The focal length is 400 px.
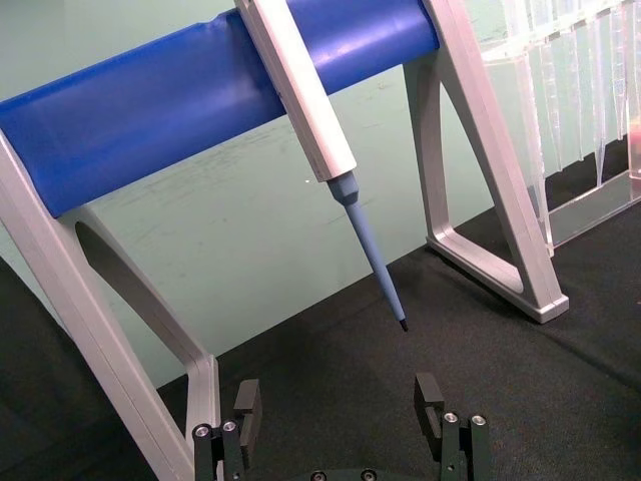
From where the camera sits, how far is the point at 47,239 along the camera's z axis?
0.224m

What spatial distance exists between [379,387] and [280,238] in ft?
1.425

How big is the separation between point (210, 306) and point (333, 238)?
0.252 meters

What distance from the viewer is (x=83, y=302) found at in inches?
9.05

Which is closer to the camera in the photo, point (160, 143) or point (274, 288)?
point (160, 143)

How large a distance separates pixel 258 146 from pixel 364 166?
0.644 ft

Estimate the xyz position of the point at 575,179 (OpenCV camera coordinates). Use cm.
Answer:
(28.6, -6.2, 44.3)

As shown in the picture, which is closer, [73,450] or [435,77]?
[435,77]

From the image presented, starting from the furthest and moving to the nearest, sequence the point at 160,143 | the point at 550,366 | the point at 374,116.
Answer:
the point at 374,116, the point at 550,366, the point at 160,143

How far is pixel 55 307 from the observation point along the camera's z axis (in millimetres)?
228

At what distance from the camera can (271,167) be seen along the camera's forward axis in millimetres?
667

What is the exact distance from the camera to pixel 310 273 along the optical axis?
0.747 m

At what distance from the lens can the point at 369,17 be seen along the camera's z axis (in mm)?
250

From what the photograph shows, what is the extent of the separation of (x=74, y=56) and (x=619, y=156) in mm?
703

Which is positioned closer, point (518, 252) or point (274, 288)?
point (518, 252)

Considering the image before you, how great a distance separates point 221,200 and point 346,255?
25.5 centimetres

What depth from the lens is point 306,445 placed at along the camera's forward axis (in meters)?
0.280

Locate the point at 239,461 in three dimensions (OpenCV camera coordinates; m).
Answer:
(-0.027, 0.076, 0.131)

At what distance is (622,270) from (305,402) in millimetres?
274

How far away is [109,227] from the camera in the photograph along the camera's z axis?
0.608 m

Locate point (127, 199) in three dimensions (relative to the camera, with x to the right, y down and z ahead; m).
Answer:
(-0.300, -0.053, 0.606)

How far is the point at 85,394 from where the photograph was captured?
58.1cm

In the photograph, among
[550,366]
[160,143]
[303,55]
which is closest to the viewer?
[303,55]
